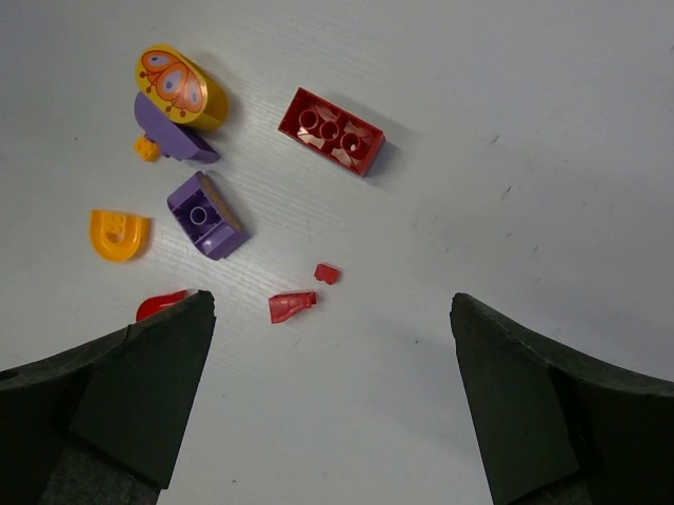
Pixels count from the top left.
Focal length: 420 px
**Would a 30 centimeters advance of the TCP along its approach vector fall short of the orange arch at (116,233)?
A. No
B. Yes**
A

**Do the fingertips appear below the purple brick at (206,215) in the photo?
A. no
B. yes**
B

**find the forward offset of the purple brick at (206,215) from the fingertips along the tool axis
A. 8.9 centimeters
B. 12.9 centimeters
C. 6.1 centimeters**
B

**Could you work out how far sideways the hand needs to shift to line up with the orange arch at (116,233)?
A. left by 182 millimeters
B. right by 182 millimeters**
A

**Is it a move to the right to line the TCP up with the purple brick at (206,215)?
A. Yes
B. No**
B

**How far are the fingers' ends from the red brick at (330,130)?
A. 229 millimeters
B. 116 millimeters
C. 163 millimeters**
C

